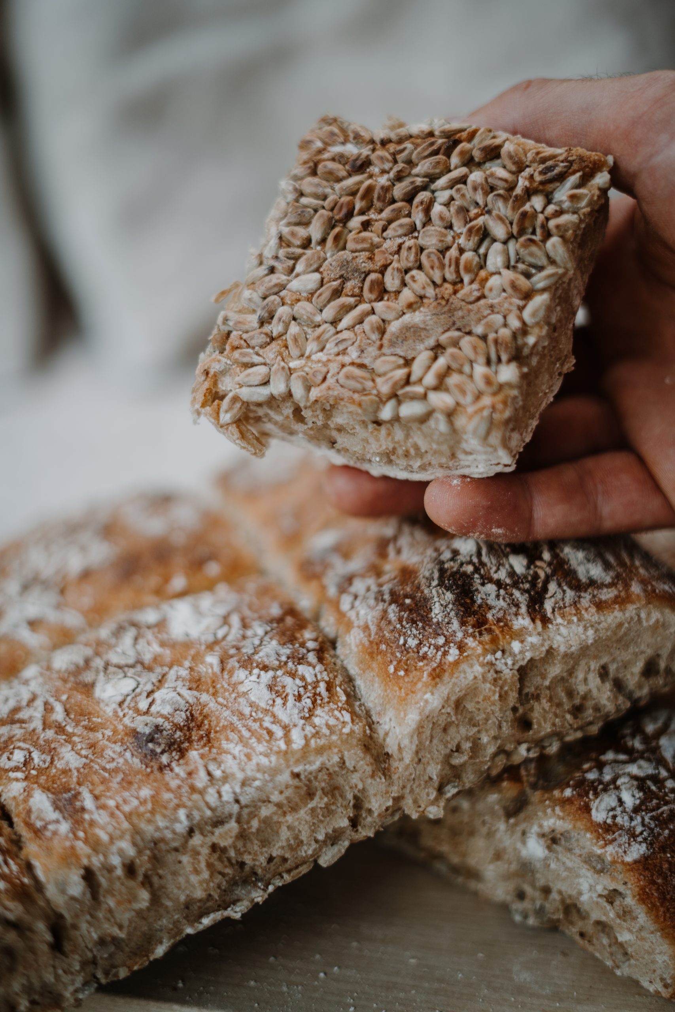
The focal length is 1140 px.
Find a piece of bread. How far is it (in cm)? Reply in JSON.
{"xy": [408, 300], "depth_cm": 26.9}
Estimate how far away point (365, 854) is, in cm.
32.1
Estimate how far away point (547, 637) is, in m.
0.278
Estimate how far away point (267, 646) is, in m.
0.292
